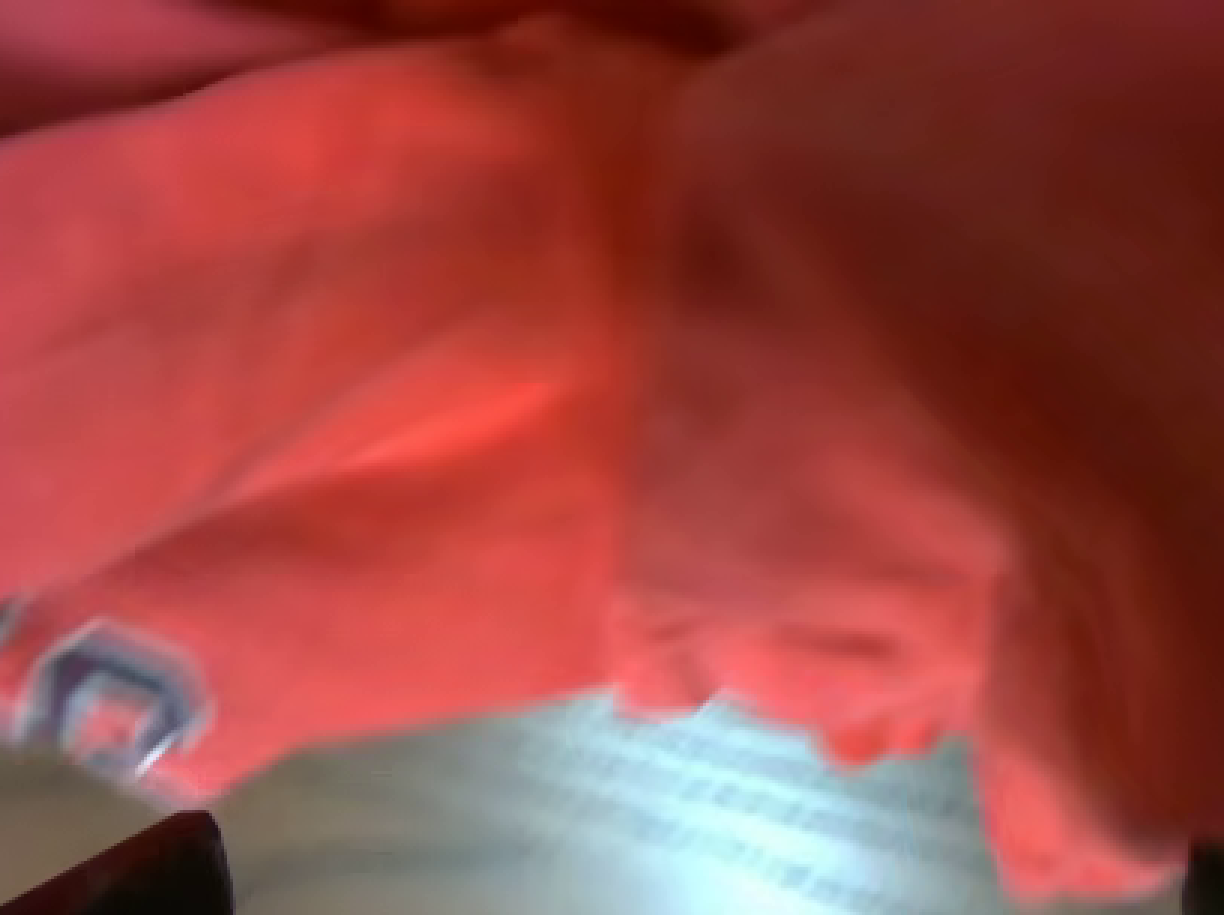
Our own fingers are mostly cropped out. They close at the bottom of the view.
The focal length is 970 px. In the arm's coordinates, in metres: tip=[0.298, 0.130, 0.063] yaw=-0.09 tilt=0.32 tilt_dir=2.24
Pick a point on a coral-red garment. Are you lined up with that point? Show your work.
Coral-red garment: at (992, 372)
Going straight down, the gripper lands at: (777, 704)
Gap right in the picture ≈ 0.028 m
Gap up in the picture ≈ 0.049 m
Picture right, in the arm's axes = (cos(yaw), sin(yaw)) = (cos(-0.09), sin(-0.09)) = (0.996, -0.090)
Picture up, in the arm's axes = (-sin(yaw), cos(yaw)) = (0.090, 0.996)
Move = gap right × picture right + gap up × picture up = 0.028 × (0.996, -0.090) + 0.049 × (0.090, 0.996) = (0.032, 0.046) m
New position = tip + move = (0.298, 0.130) + (0.032, 0.046) = (0.330, 0.176) m
Length of the move = √(0.032² + 0.046²) = 0.056 m
Lined up (within 0.02 m)? 0.056 ≥ 0.02, so no
